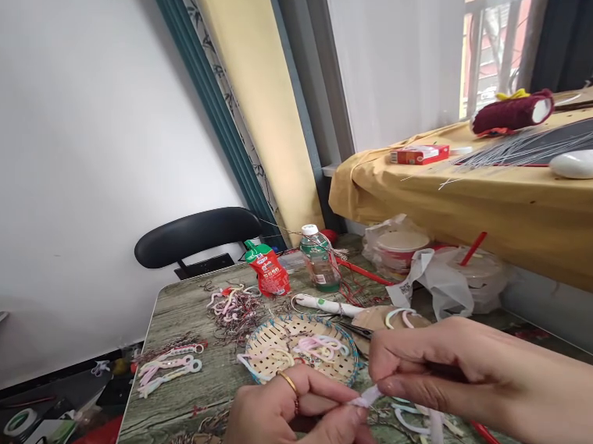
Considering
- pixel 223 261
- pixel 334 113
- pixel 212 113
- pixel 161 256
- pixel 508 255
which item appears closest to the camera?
pixel 508 255

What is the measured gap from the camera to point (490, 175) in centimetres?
39.8

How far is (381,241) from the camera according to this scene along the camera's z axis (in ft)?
1.838

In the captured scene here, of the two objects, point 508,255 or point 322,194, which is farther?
point 322,194

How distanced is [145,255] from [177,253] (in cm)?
12.2

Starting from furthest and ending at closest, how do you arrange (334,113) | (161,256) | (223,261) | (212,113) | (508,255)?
(223,261) → (161,256) → (212,113) → (334,113) → (508,255)

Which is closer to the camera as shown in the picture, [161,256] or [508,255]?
[508,255]

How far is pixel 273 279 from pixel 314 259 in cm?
12.8

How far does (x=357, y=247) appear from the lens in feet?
2.586

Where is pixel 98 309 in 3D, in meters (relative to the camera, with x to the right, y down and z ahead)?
(-0.895, 0.535, 0.933)

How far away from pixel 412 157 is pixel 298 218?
362 millimetres

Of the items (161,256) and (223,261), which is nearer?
(161,256)

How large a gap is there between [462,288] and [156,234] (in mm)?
801

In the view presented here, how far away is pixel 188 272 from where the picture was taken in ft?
3.273

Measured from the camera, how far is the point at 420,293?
55.9 cm

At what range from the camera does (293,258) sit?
2.528ft

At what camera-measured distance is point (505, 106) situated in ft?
1.824

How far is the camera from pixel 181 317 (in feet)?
1.896

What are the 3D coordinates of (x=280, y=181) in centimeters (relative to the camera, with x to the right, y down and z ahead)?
(-4.8, -14.7, 69.3)

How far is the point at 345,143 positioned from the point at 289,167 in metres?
0.146

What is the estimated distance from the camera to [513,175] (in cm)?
38.1

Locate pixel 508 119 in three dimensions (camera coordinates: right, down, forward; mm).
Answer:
(370, -247, 564)

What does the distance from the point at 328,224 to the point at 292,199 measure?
0.196 m
